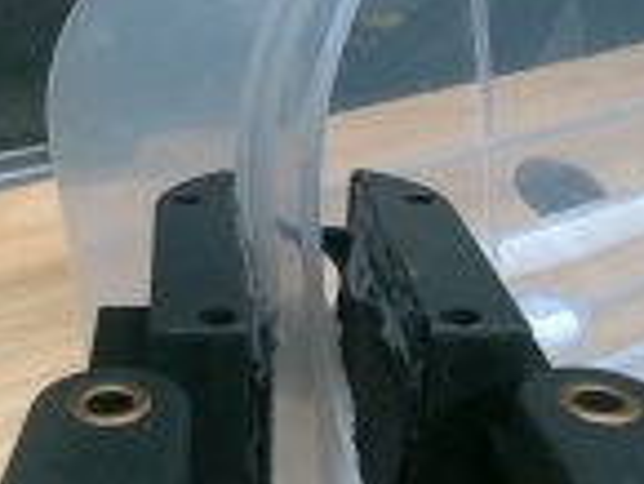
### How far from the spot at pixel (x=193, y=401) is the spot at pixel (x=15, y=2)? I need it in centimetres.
160.4 cm

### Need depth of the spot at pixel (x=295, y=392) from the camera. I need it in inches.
4.1 in

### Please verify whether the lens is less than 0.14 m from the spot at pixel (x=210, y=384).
yes

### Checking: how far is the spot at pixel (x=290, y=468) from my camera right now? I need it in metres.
0.103 m

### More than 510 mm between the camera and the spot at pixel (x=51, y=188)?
no

